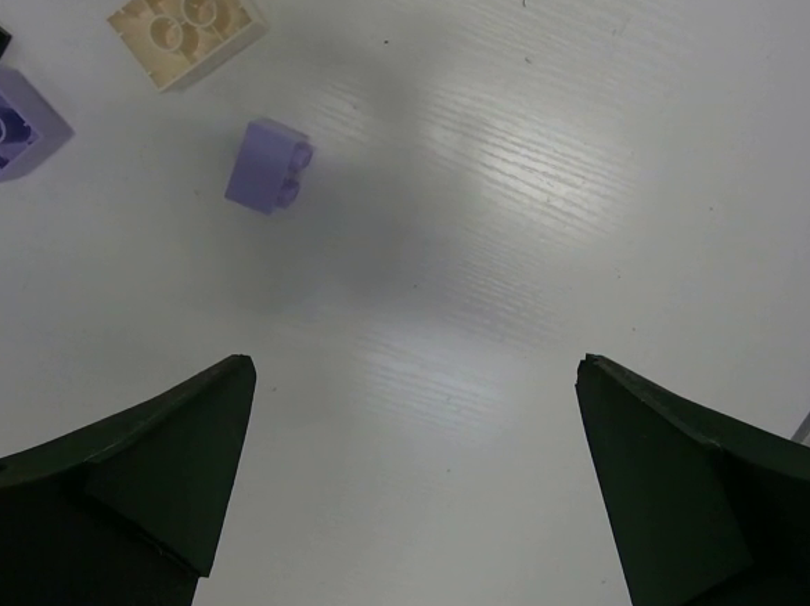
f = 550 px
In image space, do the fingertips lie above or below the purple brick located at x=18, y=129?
below

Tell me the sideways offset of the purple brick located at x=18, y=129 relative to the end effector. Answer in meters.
left 0.155 metres

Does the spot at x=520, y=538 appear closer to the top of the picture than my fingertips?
no

